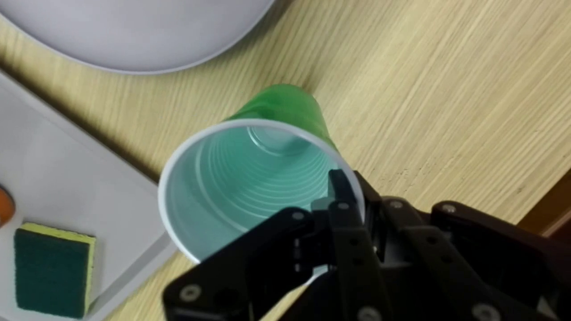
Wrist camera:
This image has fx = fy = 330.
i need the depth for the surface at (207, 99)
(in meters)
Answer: 0.290 m.
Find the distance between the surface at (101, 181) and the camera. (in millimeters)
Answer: 319 mm.
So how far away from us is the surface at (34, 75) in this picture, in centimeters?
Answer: 28.1 cm.
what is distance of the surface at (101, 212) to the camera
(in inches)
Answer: 13.2 in.
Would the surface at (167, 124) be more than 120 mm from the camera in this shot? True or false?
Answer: True.
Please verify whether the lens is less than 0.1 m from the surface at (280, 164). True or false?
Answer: False.
